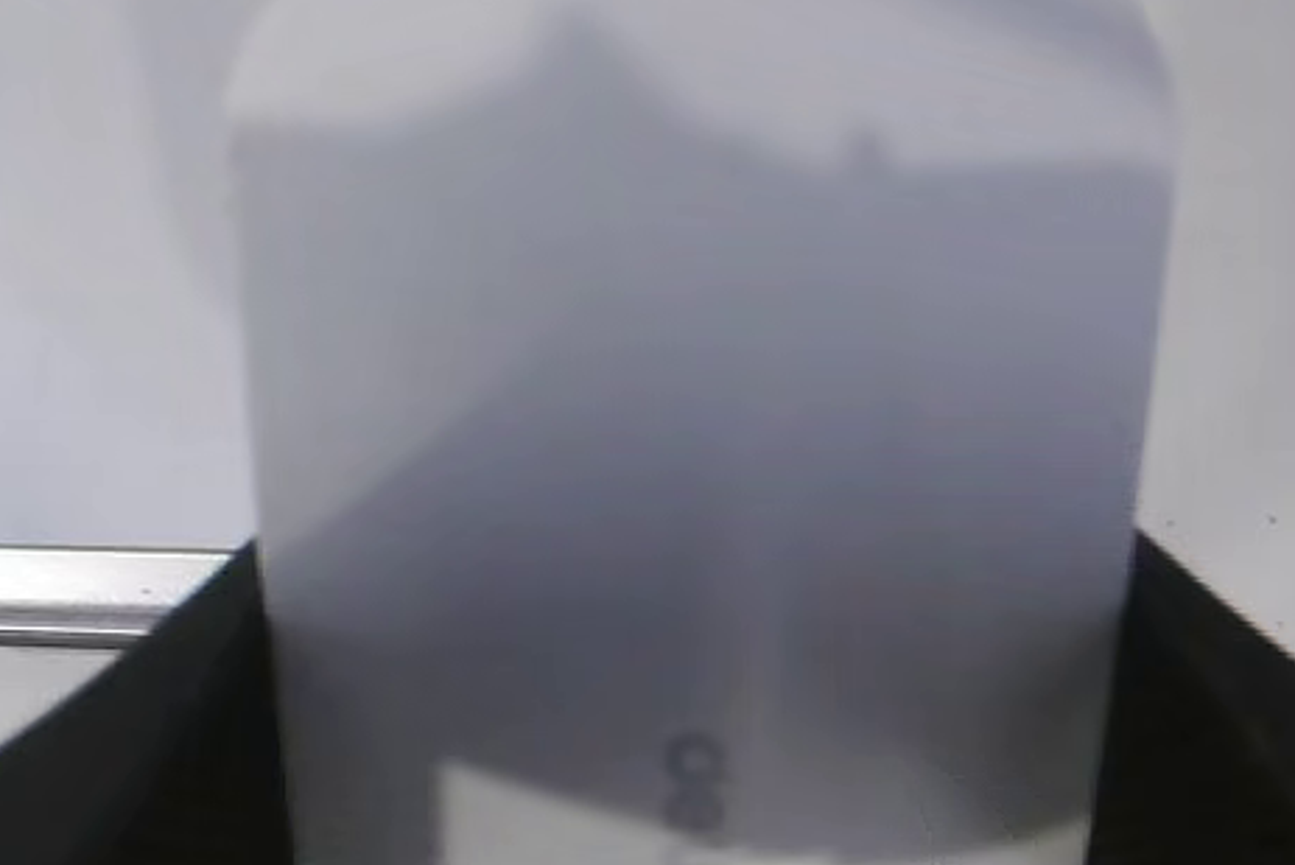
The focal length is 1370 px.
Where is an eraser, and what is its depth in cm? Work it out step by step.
Pixel: (700, 384)
Endpoints: (258, 468), (1136, 468)
Size in the image = 1136 - 258 = 878 px
Real size ≈ 6.2 cm
Distance from the camera = focal length × real size / size in the image = 1370 × 6.2 / 878 = 9.7 cm
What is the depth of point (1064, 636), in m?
0.100
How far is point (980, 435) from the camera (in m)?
0.096
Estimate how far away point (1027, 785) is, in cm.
10.2
